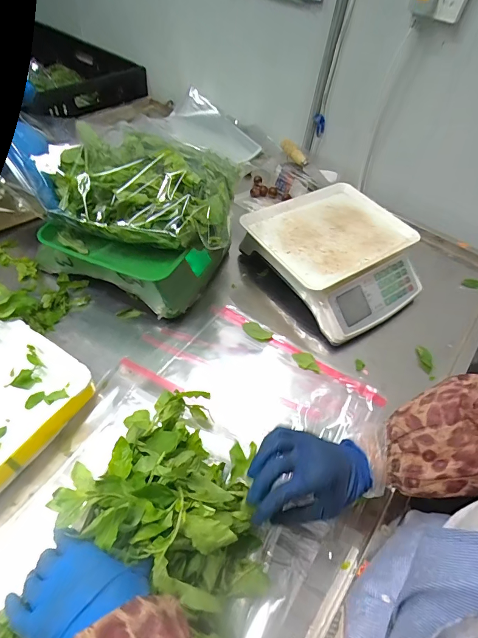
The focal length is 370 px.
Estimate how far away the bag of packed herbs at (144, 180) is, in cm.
56.4
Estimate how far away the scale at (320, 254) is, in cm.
69.9
